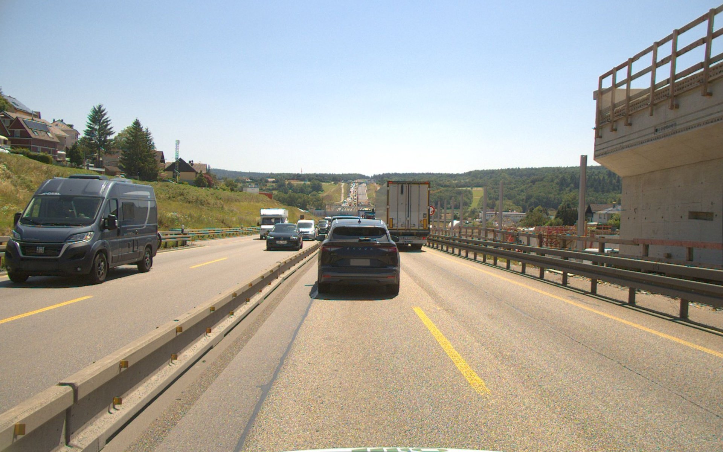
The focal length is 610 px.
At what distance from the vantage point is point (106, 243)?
48.7 feet

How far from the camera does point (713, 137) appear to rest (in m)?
15.4

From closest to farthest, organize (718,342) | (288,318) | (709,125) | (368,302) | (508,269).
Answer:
1. (718,342)
2. (288,318)
3. (368,302)
4. (709,125)
5. (508,269)

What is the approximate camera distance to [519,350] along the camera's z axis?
758 centimetres

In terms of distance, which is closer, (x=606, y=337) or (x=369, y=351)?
(x=369, y=351)

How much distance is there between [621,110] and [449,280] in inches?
332

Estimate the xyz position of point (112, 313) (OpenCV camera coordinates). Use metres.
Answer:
(-4.25, 1.44, 10.11)

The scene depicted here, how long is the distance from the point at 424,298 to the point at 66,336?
23.0ft

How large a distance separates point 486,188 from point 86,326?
40.8 m

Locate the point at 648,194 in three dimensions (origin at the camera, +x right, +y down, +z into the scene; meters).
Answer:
(9.36, -0.88, 20.25)

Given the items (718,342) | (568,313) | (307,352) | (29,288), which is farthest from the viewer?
(29,288)

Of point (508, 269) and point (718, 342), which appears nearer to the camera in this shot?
point (718, 342)

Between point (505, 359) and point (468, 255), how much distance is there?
23.8 m

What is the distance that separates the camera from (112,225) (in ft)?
50.1

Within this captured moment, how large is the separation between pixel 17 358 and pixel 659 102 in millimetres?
16876

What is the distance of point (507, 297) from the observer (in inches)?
519

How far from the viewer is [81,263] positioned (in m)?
14.3

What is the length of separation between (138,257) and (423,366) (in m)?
12.8

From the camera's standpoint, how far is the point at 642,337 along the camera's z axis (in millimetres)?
8657

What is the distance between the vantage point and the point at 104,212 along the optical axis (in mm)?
16209

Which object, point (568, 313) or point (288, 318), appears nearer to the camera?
point (288, 318)

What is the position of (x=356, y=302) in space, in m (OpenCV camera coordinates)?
(-0.22, 1.50, 11.93)

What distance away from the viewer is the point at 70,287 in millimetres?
13863
